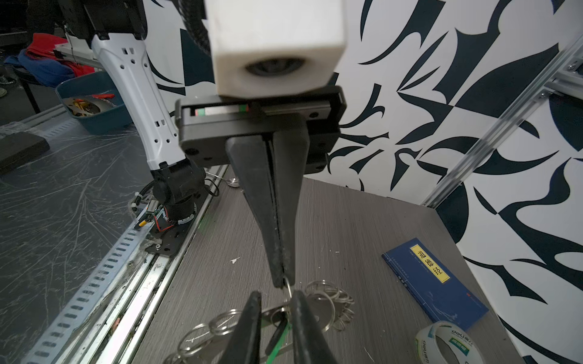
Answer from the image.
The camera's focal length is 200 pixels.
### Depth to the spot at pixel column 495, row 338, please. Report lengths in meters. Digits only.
0.429

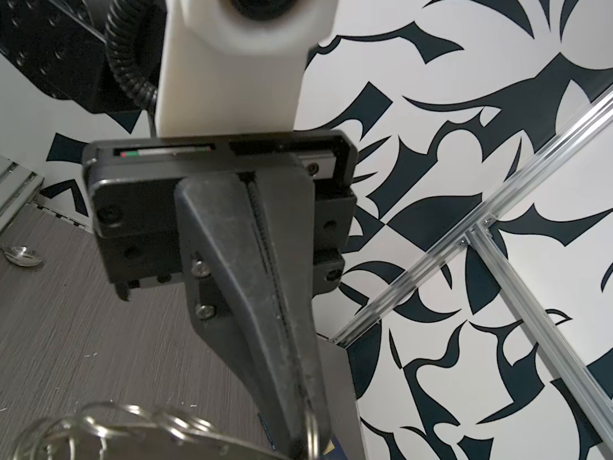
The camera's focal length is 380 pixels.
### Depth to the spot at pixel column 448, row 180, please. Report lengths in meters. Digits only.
0.760

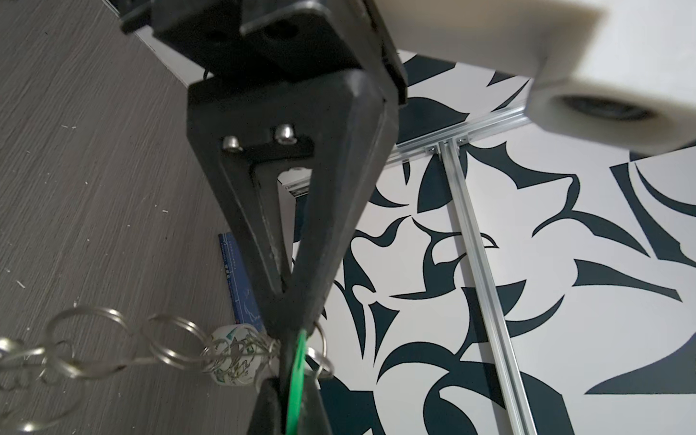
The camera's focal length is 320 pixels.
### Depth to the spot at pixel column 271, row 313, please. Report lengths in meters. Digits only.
0.108

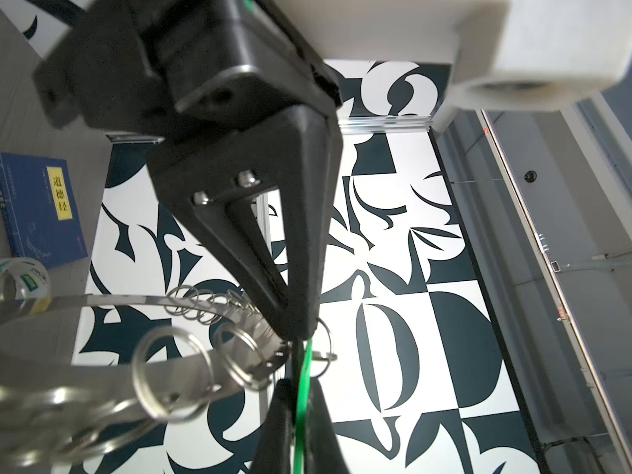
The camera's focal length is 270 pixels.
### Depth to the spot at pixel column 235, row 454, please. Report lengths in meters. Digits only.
0.516

